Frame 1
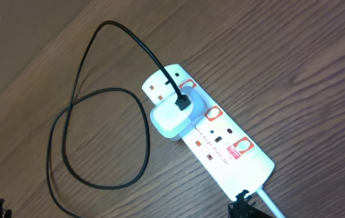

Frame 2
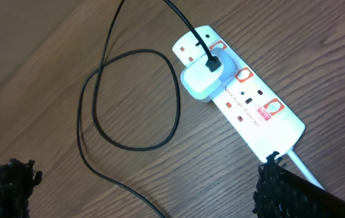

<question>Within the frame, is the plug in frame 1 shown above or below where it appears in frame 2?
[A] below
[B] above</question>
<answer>A</answer>
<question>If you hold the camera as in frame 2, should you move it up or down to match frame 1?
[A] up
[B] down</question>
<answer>A</answer>
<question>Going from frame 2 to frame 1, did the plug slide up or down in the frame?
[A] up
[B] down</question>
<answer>B</answer>
